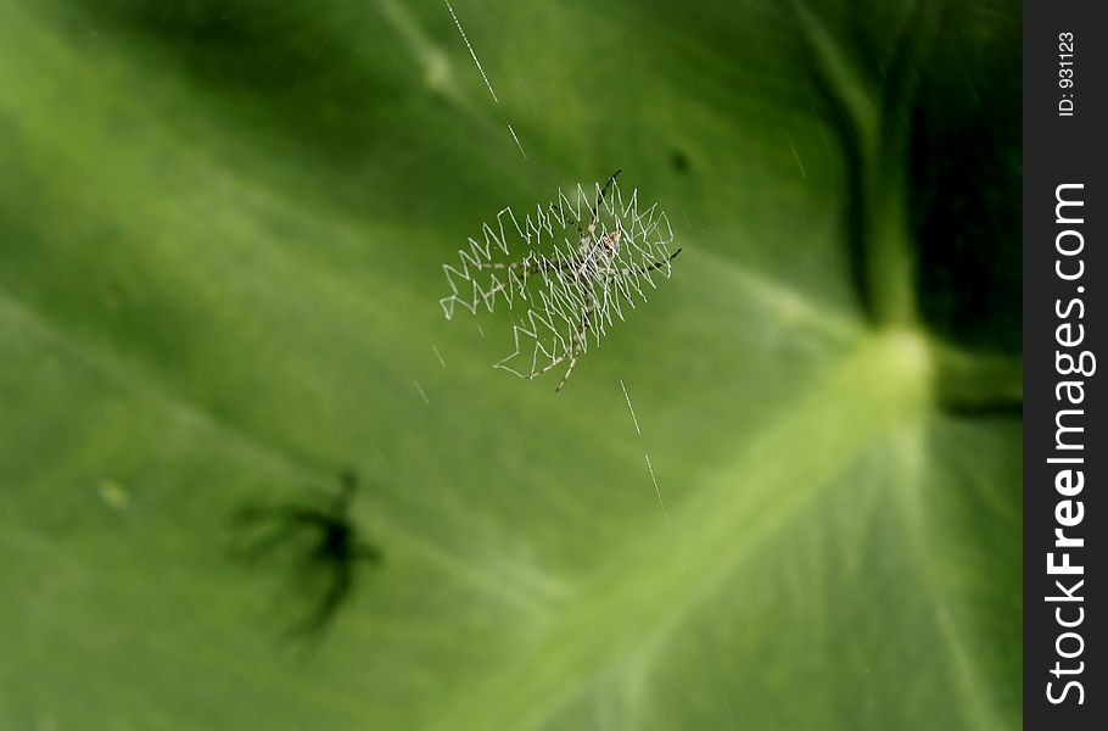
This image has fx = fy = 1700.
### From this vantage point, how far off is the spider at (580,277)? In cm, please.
18.8

